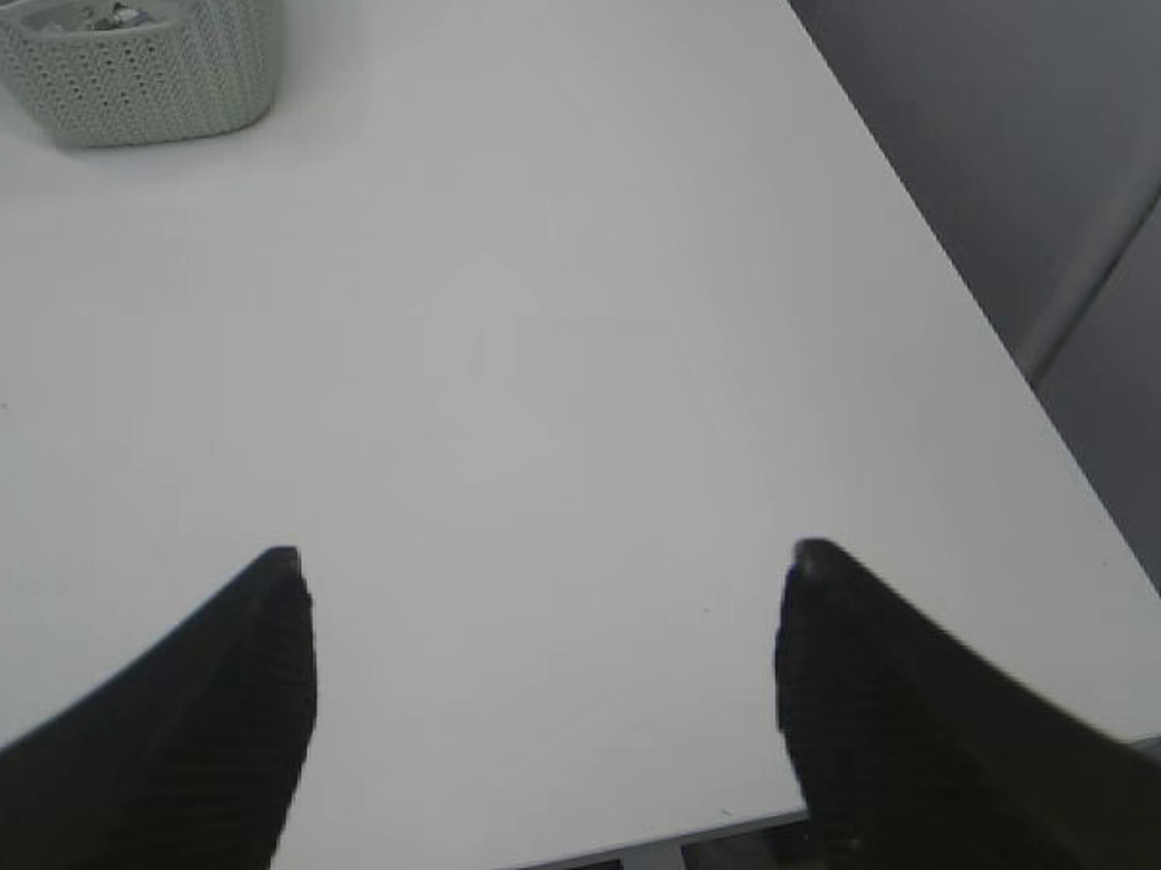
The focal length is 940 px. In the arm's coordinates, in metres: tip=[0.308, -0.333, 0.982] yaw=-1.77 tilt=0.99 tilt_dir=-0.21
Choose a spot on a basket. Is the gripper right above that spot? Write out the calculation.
Basket: pixel (190, 72)
Where the gripper would land: (524, 813)
Error right in the image ≈ -0.166 m
Error up in the image ≈ 0.341 m
Image right, in the arm's axes = (cos(yaw), sin(yaw)) = (cos(-1.77), sin(-1.77)) = (-0.198, -0.980)
Image up, in the arm's axes = (-sin(yaw), cos(yaw)) = (0.980, -0.198)
Move = error right × image right + error up × image up = -0.166 × (-0.198, -0.980) + 0.341 × (0.980, -0.198) = (0.367, 0.095) m
New position = tip + move = (0.308, -0.333) + (0.367, 0.095) = (0.675, -0.238) m
Distance to move = √(0.367² + 0.095²) = 0.379 m
Lined up (within 0.02 m)? 0.379 ≥ 0.02, so no
